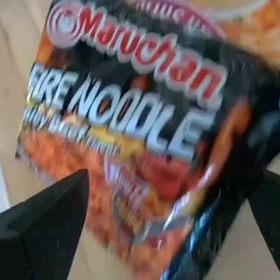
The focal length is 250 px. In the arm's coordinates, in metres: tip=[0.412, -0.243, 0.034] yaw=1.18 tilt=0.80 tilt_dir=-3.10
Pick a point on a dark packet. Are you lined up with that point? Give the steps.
Dark packet: at (141, 140)
Where the gripper would land if it went straight down: (166, 183)
Offset right in the image ≈ -0.006 m
Offset up in the image ≈ 0.016 m
Image right, in the arm's axes = (cos(yaw), sin(yaw)) = (cos(1.18), sin(1.18)) = (0.381, 0.925)
Image up, in the arm's axes = (-sin(yaw), cos(yaw)) = (-0.925, 0.381)
Move = offset right × image right + offset up × image up = -0.006 × (0.381, 0.925) + 0.016 × (-0.925, 0.381) = (-0.017, 0.001) m
Target = tip + move = (0.412, -0.243) + (-0.017, 0.001) = (0.395, -0.242) m
Length of the move = √((-0.017)² + 0.001²) = 0.017 m
Lined up (within 0.02 m)? 0.017 < 0.02, so yes
